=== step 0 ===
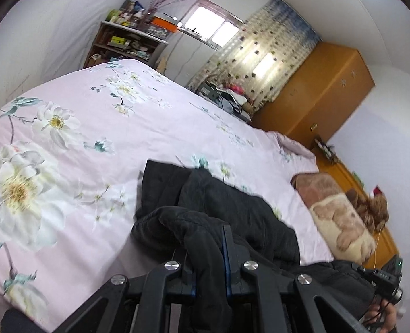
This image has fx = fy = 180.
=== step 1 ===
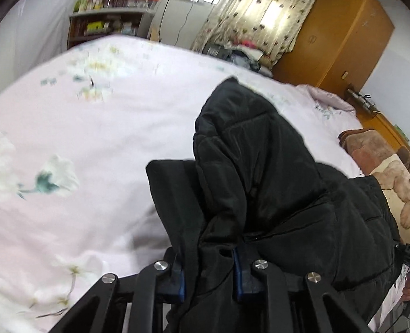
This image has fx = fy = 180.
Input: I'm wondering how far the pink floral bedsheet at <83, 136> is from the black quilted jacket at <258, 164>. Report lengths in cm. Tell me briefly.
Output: My estimate is 22.9 cm.
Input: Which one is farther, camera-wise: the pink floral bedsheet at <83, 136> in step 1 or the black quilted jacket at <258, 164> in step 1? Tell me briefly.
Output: Looks like the pink floral bedsheet.
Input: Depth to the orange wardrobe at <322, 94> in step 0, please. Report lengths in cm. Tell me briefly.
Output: Depth: 130.5 cm.
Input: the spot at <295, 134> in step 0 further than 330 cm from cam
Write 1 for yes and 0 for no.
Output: 0
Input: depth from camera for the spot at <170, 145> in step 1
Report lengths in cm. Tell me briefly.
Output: 26.5 cm or so.
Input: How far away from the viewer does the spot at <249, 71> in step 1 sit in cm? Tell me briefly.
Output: Maybe 100.7 cm.
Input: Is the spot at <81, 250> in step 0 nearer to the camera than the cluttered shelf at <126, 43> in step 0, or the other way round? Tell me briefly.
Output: The spot at <81, 250> in step 0.
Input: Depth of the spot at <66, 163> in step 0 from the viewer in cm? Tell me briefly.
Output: Around 26.5 cm.
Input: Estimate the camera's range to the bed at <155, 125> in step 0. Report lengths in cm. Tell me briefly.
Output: 58.1 cm, roughly.
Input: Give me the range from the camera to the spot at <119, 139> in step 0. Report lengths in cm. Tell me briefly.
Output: Around 41.7 cm.
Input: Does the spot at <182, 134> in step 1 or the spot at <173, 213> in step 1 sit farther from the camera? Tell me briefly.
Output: That would be the spot at <182, 134> in step 1.
